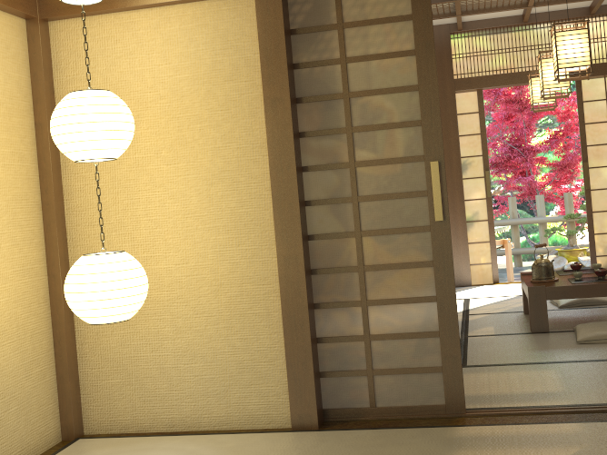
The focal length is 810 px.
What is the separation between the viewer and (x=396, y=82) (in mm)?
4093

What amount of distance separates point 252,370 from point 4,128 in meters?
1.73

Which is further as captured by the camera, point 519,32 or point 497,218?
point 497,218

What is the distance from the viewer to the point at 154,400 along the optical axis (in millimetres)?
4319

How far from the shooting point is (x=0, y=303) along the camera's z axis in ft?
12.7

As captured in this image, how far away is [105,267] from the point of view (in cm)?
347

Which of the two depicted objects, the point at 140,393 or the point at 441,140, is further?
the point at 140,393

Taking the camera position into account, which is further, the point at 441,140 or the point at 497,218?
the point at 497,218

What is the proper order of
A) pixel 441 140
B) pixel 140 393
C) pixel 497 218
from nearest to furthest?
1. pixel 441 140
2. pixel 140 393
3. pixel 497 218

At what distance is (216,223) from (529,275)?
3.53 metres

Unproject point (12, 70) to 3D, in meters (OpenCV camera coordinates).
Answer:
(-1.47, -0.80, 4.10)

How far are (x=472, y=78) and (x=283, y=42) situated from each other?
5.41 meters

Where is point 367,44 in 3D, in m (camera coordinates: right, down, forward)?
(0.33, -0.94, 4.11)

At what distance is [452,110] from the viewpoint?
9052 millimetres

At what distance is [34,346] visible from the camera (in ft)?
13.6

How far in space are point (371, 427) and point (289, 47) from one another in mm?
1959

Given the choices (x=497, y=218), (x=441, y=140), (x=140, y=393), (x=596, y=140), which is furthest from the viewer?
(x=497, y=218)

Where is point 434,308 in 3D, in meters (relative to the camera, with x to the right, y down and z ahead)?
(0.67, 0.41, 4.11)

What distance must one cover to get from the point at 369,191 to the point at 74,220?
1590 millimetres

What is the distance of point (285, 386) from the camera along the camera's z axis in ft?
13.7

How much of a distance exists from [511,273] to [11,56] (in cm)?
728

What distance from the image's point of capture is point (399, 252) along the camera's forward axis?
13.6ft

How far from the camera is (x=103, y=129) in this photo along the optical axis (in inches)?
135
